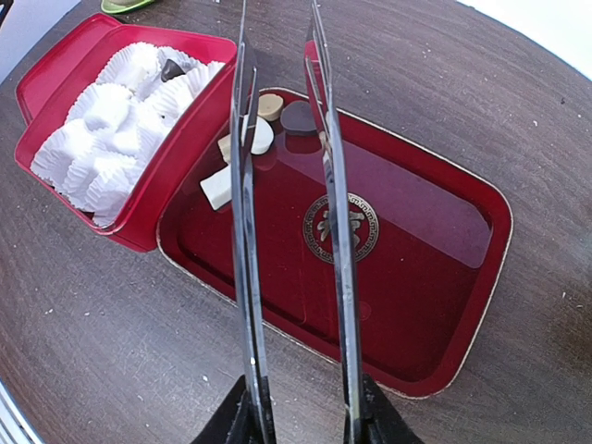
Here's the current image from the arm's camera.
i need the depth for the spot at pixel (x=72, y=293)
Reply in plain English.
The spot at pixel (x=72, y=293) has a depth from the camera of 0.226 metres.
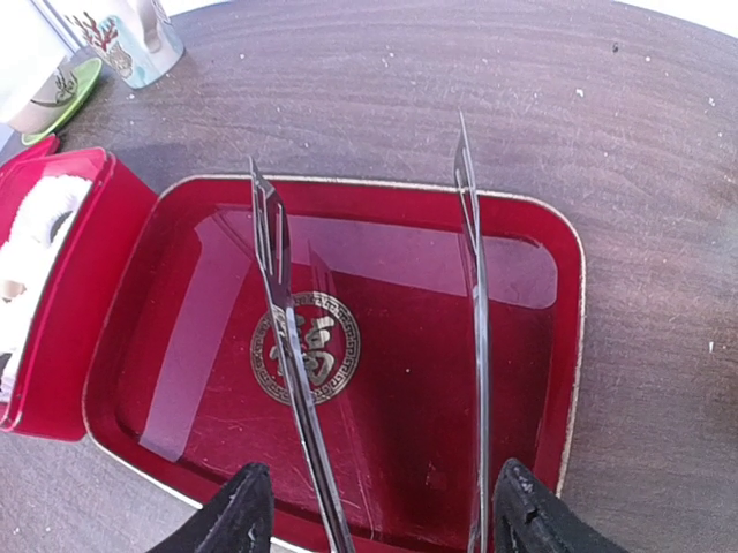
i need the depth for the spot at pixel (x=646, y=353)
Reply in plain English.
The spot at pixel (x=646, y=353) has a depth from the camera of 0.146 metres.
